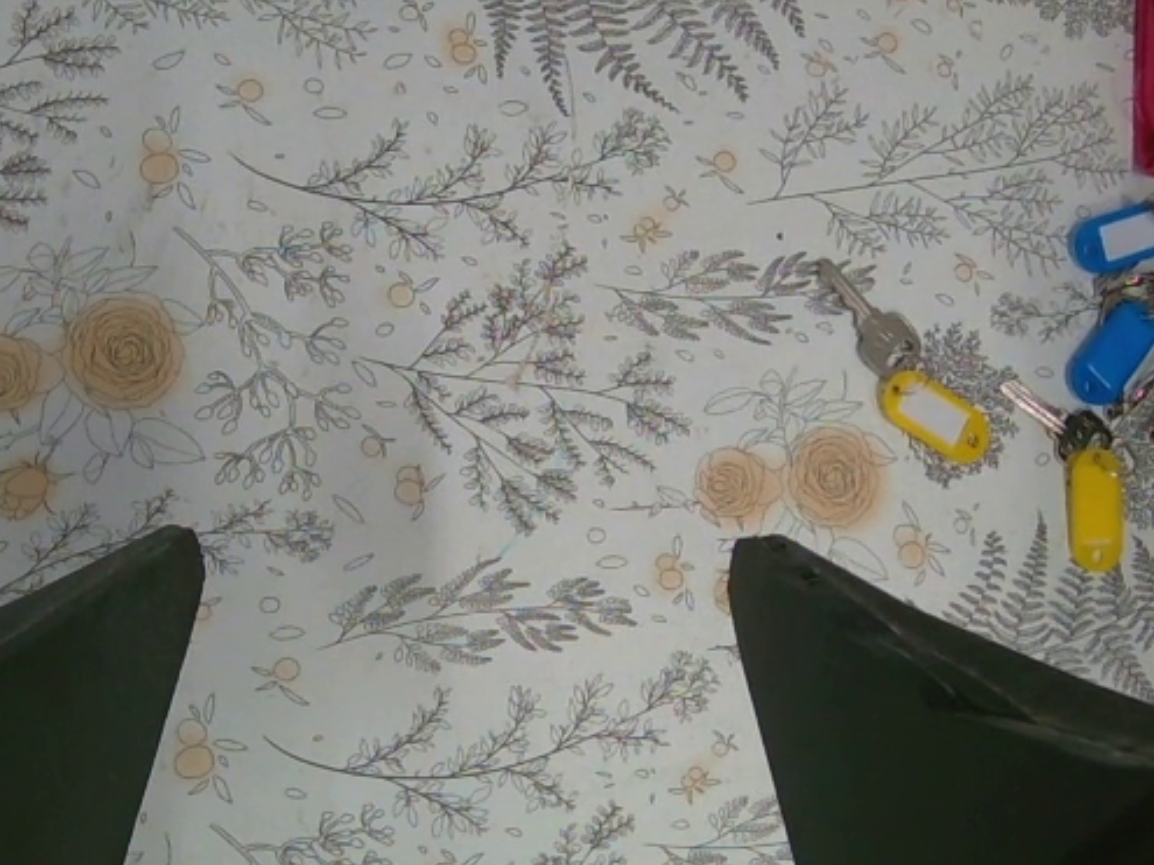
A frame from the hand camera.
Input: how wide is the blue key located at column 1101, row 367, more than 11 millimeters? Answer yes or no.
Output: yes
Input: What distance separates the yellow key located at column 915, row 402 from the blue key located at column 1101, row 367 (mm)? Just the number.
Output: 83
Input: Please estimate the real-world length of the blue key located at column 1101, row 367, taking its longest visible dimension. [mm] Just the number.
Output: 47
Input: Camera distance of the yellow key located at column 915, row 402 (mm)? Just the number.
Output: 345
